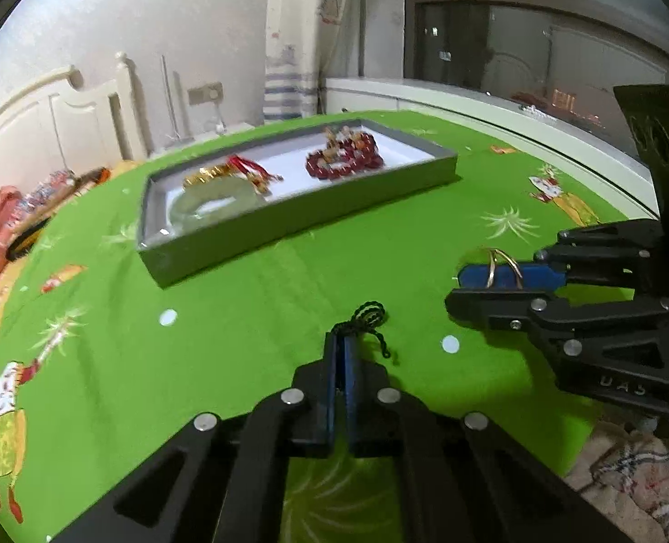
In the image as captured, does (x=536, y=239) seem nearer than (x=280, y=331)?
No

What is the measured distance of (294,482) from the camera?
0.086 m

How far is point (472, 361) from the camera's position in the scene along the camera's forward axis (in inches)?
4.86

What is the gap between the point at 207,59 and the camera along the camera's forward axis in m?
0.956

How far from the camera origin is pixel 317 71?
0.813m

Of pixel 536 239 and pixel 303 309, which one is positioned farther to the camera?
pixel 536 239

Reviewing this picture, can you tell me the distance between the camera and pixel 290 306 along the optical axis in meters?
0.155

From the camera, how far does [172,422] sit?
0.102 meters

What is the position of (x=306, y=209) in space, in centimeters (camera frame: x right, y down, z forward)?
(-2.0, -4.4, 19.6)

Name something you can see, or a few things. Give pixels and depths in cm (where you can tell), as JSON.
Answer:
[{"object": "dark twisted cord", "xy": [368, 319]}, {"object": "green bed cover", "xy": [251, 315], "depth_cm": 15.1}]

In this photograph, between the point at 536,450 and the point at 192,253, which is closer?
the point at 536,450

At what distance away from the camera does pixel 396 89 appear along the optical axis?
60.5 centimetres

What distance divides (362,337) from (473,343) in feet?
0.194

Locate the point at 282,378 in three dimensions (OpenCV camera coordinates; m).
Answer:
(-0.024, 0.050, 0.122)

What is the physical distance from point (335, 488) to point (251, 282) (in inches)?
4.96

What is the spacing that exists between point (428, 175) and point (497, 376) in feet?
0.630

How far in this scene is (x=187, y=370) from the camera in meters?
0.123

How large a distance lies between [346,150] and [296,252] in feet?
0.485
